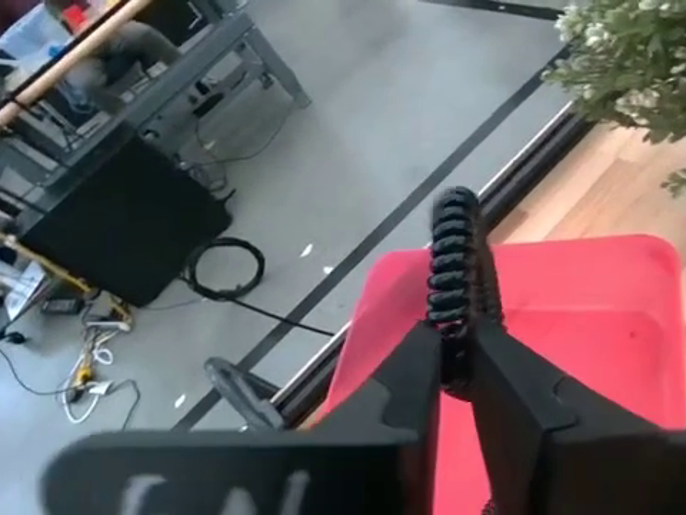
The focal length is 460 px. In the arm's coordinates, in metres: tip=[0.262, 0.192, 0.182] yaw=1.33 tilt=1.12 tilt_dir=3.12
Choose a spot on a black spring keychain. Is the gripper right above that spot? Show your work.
Black spring keychain: pixel (452, 279)
Going straight down, the gripper lands at: (456, 342)
Gap right in the image ≈ 0.006 m
Gap up in the image ≈ 0.006 m
Image right, in the arm's axes = (cos(yaw), sin(yaw)) = (cos(1.33), sin(1.33)) = (0.238, 0.971)
Image up, in the arm's axes = (-sin(yaw), cos(yaw)) = (-0.971, 0.238)
Move = gap right × image right + gap up × image up = 0.006 × (0.238, 0.971) + 0.006 × (-0.971, 0.238) = (-0.004, 0.007) m
Goal = tip + move = (0.262, 0.192) + (-0.004, 0.007) = (0.258, 0.199) m
Length of the move = √((-0.004)² + 0.007²) = 0.008 m
Lined up (within 0.02 m)? 0.008 < 0.02, so yes
